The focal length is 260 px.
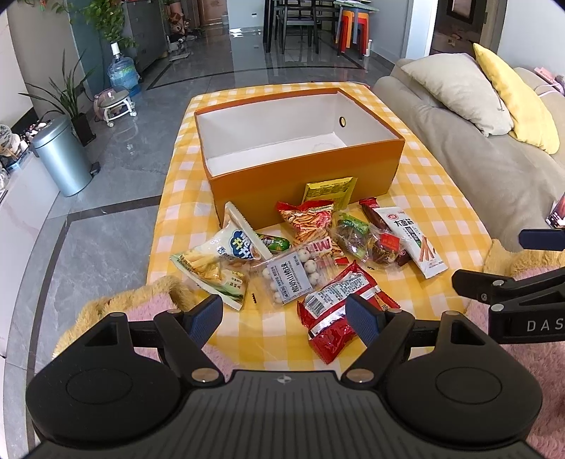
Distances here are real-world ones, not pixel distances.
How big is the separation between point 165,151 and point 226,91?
66.6cm

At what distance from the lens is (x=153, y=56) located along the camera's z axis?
2.285 m

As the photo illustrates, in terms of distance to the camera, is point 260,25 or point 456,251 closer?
point 456,251

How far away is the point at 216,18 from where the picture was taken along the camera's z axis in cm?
385.1

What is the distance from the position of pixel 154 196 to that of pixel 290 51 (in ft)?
8.322

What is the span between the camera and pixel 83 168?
1060mm

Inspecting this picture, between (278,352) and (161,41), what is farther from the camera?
(161,41)

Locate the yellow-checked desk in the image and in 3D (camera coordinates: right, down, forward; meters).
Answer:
(434, 198), at (0.281, -0.072, 0.431)

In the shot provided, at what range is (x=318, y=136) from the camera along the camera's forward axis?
54.2 cm

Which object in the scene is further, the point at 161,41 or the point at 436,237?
the point at 161,41

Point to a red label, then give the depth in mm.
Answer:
(389, 240), 326 mm

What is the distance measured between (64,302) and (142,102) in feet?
5.646

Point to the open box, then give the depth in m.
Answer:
[304, 170], 0.332 m

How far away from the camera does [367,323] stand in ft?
0.366

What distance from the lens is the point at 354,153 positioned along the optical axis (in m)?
0.339

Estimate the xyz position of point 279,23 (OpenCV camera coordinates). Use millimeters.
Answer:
(-56, -2508, 2359)

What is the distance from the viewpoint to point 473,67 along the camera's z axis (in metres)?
0.644

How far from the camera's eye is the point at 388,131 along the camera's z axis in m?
0.380

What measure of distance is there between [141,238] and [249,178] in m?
0.751

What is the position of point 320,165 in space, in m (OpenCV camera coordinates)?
(0.048, -0.094, 0.335)
